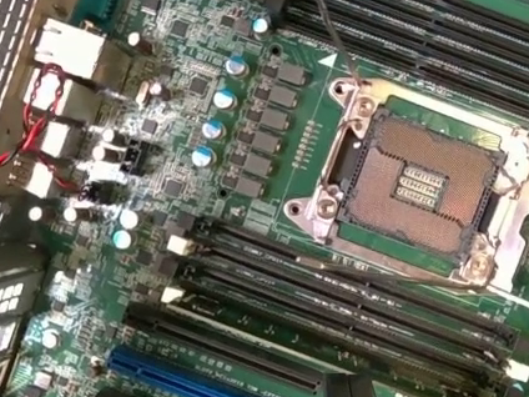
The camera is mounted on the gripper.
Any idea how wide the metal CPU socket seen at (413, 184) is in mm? about 59 mm
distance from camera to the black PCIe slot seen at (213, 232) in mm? about 214 mm
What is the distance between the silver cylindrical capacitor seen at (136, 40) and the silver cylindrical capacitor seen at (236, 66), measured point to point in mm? about 43 mm
